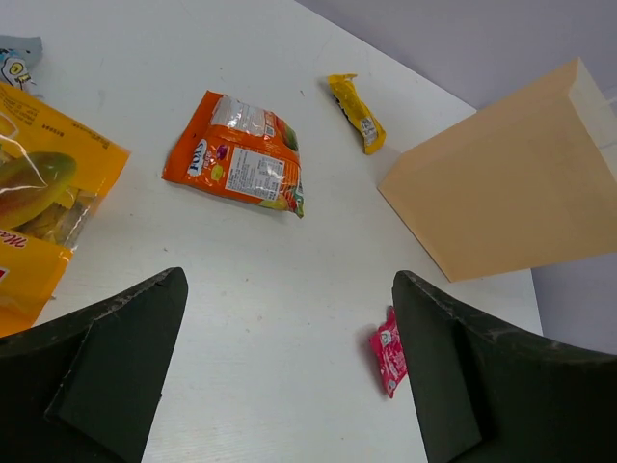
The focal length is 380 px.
- need width of the orange foil snack packet at x=234, y=151
- About 13.6 centimetres
- Could you tell me how far apart the tan paper bag at x=508, y=192 and the yellow packet at x=359, y=115 really are?
- About 23.8 centimetres
- distance from camera to the tan paper bag?
- About 46.7 centimetres
- Of the yellow packet at x=359, y=115 and the orange foil snack packet at x=234, y=151, which is a longer way from the camera?
- The yellow packet
